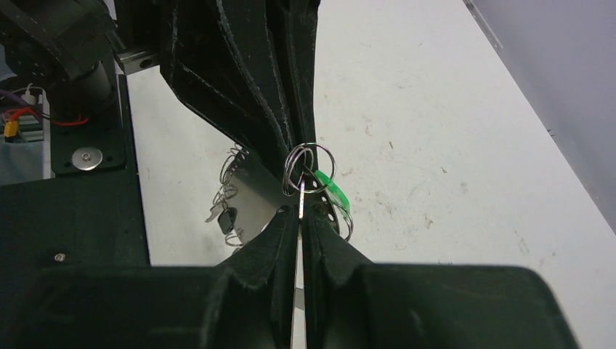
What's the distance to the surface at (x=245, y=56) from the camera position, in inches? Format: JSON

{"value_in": 4.4}

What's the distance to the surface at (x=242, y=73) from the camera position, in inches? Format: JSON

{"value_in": 4.5}

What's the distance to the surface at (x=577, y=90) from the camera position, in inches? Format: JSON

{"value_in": 23.0}

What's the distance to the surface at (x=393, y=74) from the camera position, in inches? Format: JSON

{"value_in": 21.6}

